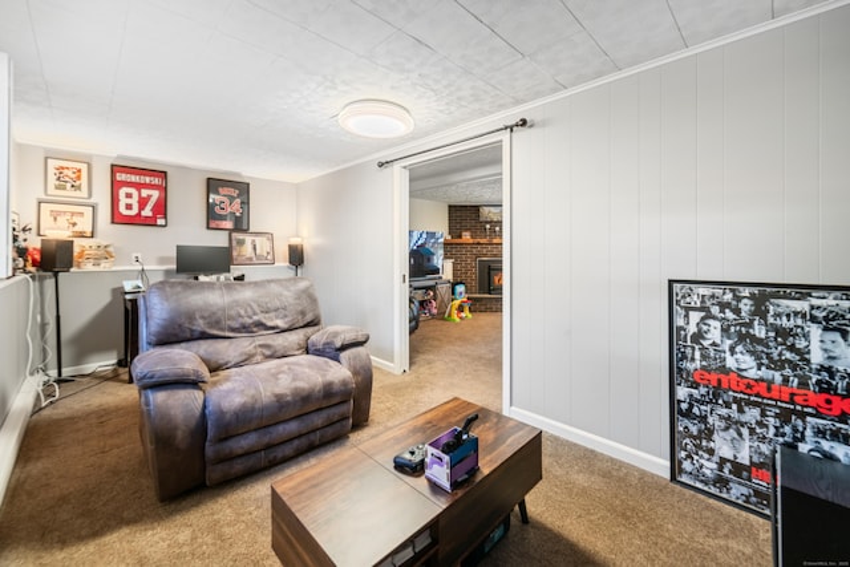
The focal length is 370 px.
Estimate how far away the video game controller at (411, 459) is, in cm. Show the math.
Endpoints: (392, 459), (425, 459)
Physical span ~ 12.1 cm
Span in pixels = 425 - 392 = 33 px
Distance = focal length * physical span / span in pixels = 370 * 12.1 / 33 = 135.7 cm
